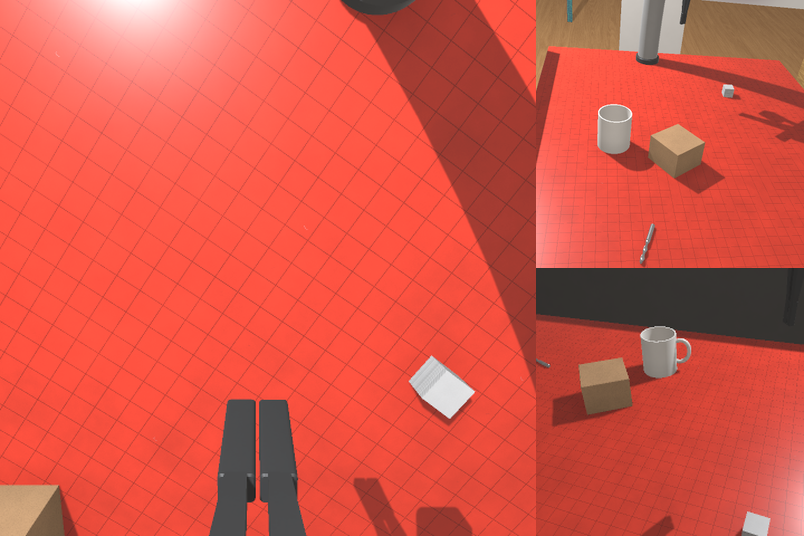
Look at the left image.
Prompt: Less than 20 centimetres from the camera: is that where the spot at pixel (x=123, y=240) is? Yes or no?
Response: No

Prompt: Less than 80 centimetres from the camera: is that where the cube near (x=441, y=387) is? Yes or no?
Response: Yes

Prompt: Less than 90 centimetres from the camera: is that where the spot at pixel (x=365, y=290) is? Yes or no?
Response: Yes

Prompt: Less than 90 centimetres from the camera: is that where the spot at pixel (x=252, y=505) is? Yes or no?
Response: Yes

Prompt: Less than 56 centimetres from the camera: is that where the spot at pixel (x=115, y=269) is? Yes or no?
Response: Yes

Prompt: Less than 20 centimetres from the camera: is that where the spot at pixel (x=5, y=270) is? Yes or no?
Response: No

